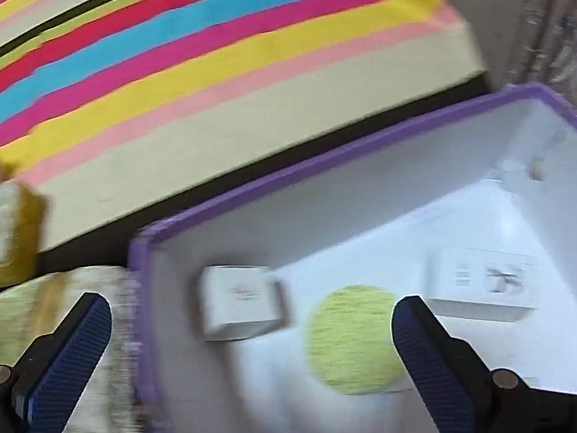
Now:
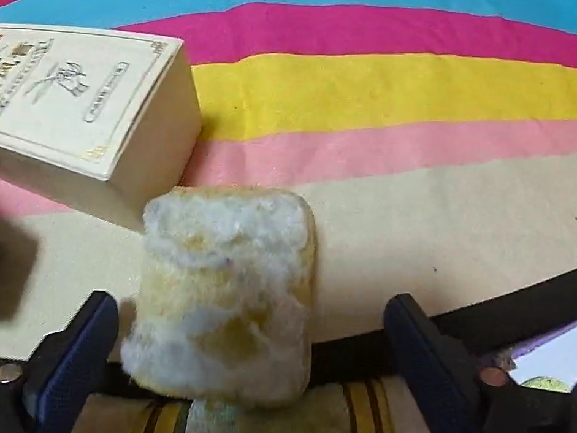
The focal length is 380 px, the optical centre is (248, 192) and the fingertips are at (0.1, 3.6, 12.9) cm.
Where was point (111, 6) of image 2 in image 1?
out of view
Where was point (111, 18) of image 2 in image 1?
out of view
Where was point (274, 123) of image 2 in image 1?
[38, 157]
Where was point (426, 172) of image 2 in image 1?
[111, 153]
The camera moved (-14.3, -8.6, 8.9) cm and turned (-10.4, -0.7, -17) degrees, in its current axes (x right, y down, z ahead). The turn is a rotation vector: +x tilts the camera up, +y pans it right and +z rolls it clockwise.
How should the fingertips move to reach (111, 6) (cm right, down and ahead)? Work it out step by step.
In image 1: out of view, so can't triangulate
Depth ≈ 19.2 cm
Right of the camera ≈ -8.0 cm
Down from the camera ≈ -10.8 cm
Offset = (right, down, depth) − fingertips = (-8.0, -10.8, 19.2) − (0.1, 3.6, 12.9) = (-8.1, -14.4, 6.3) cm
Between the fingers? no
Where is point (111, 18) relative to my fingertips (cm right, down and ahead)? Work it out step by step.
In image 1: out of view, so can't triangulate
Depth ≈ 18.6 cm
Right of the camera ≈ -7.7 cm
Down from the camera ≈ -9.7 cm
Offset = (right, down, depth) − fingertips = (-7.7, -9.7, 18.6) − (0.1, 3.6, 12.9) = (-7.8, -13.3, 5.7) cm
Between the fingers? no
